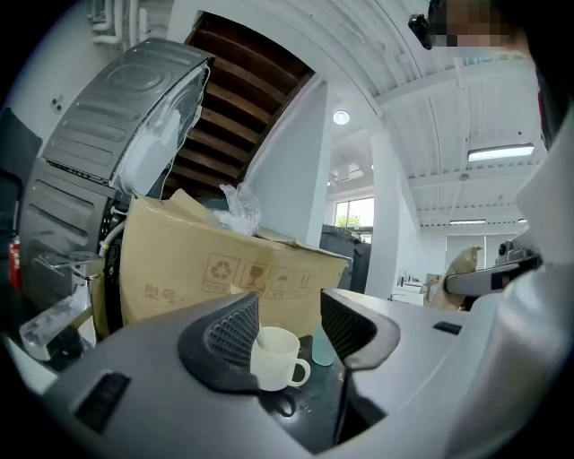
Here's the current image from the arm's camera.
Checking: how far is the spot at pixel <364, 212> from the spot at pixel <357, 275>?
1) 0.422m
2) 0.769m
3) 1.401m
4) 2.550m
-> 4
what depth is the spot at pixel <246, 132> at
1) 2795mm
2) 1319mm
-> 2
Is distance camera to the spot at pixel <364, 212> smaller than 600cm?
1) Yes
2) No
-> 1
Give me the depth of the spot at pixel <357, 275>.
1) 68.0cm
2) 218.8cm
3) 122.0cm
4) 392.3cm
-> 3
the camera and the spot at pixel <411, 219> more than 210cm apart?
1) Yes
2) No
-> 1
